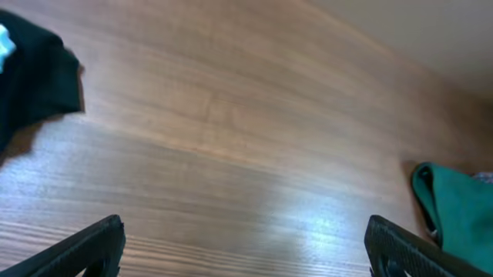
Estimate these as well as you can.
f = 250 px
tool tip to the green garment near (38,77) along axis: 19.9 cm
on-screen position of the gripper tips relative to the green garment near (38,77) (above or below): below
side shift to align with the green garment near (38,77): left 22.5 cm
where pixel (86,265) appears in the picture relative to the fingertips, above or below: below
